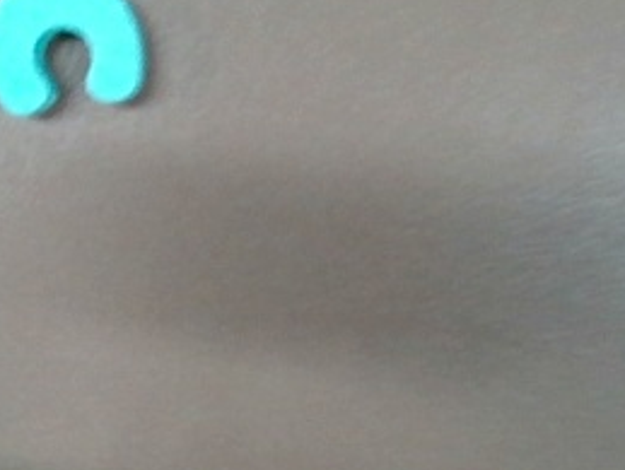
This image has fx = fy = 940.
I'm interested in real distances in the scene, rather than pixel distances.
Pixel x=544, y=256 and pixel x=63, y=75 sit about 8.7 cm from each other.
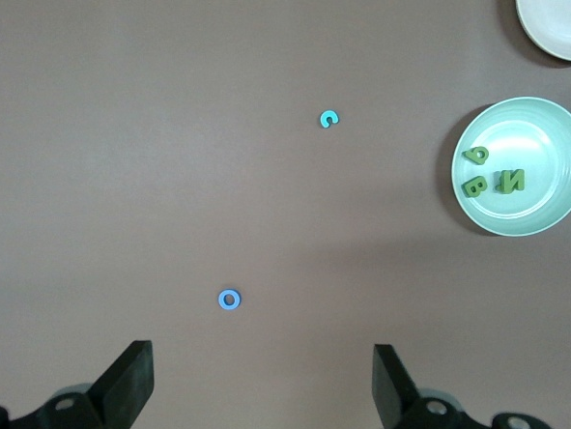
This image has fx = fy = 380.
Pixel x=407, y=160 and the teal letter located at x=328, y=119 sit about 13.2 cm from each other.
